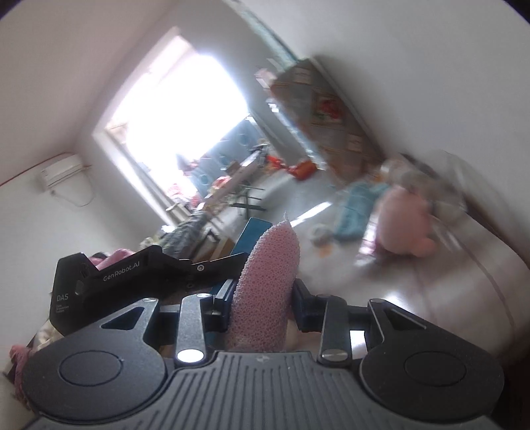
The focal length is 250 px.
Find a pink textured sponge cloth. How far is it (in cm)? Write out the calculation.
Location: (268, 278)
Edge pixels: (239, 279), (292, 288)
Size in pixels = sqrt((292 - 239)^2 + (288 - 279)^2) = 54 px
Physical size: about 2.6 cm
Distance from the camera = focal length * physical size / size in pixels = 250 * 2.6 / 54 = 12.0 cm
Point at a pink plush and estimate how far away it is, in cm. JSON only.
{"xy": [403, 218], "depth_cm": 26.3}
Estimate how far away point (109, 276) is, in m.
0.14
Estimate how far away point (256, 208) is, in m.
2.43
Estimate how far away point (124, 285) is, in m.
0.14
